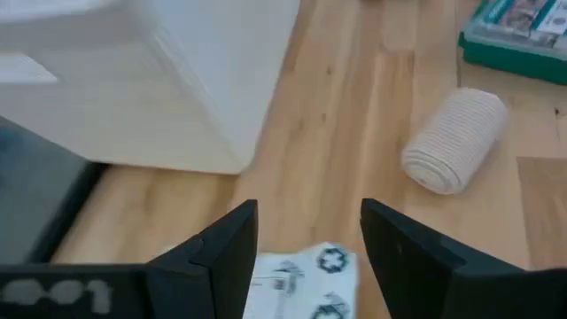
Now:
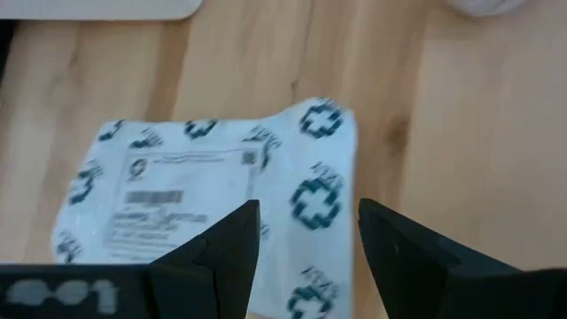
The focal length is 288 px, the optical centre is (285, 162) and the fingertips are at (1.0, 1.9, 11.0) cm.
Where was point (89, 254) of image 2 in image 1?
out of view
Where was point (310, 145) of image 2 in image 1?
[325, 278]
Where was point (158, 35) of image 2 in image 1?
[214, 184]
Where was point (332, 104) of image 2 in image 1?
[341, 247]
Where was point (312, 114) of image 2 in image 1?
[326, 255]
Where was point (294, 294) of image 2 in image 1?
out of view
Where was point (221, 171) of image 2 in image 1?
[259, 293]
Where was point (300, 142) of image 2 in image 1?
[317, 275]
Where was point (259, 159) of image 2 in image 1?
[286, 286]
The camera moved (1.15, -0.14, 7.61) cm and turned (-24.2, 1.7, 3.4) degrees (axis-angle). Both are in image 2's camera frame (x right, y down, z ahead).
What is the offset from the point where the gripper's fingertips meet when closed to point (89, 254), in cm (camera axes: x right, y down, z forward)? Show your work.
In image 1: out of view, so can't triangulate
Depth ≈ 17.0 cm
Right of the camera = (x - centre x) * depth / focal length = (89 - 285) * 17.0 / 288 = -11.6 cm
Down from the camera = (y - centre y) * depth / focal length = (254 - 162) * 17.0 / 288 = 5.4 cm
From the fingertips = (right, down, depth) - fingertips = (-11.6, 5.4, 17.0) - (1.0, 1.9, 11.0) = (-12.6, 3.5, 6.0) cm
Is that point where the fingertips would close? no
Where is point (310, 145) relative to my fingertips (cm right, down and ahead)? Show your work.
In image 1: (325, 278)
Lens distortion: small
Without the rotation = (325, 278) rotated by (24.2, -1.7, -3.4) degrees = (317, 148)
Shift in x = 317 - 310 = 7 px, too small to triangulate
Depth ≈ 15.0 cm
Right of the camera = (x - centre x) * depth / focal length = (310 - 285) * 15.0 / 288 = 1.3 cm
Down from the camera = (y - centre y) * depth / focal length = (145 - 162) * 15.0 / 288 = -0.9 cm
From the fingertips = (right, down, depth) - fingertips = (1.3, -0.9, 15.0) - (1.0, 1.9, 11.0) = (0.3, -2.8, 4.0) cm
Is that point where the fingertips would close? no
